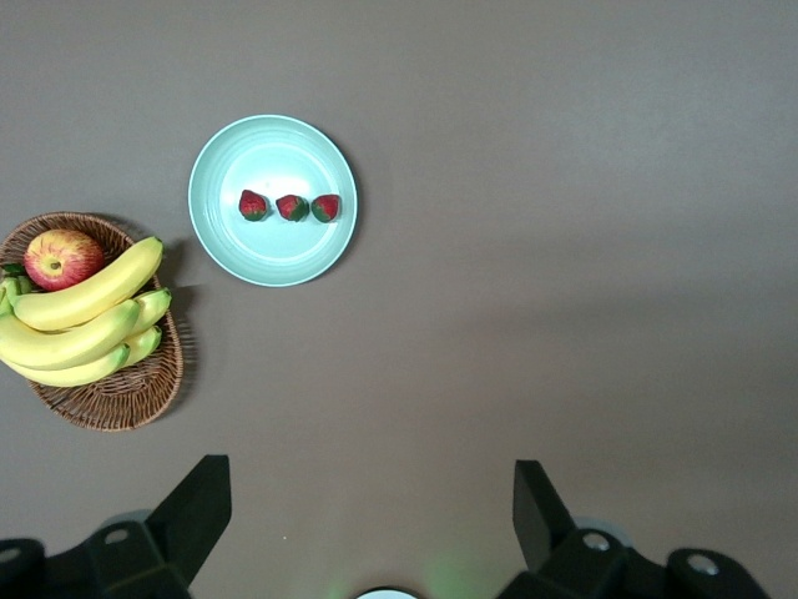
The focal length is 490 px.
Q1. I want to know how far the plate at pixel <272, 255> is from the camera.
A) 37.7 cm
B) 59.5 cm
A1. B)

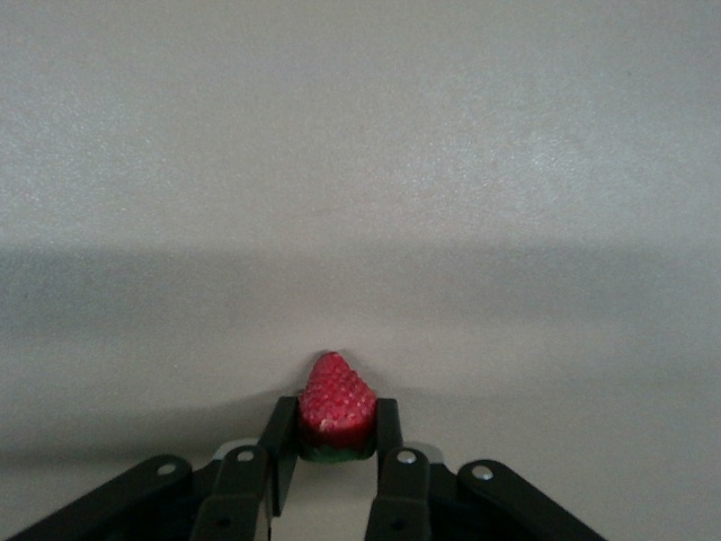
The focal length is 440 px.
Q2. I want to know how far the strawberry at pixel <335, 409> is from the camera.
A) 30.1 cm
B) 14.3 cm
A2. B)

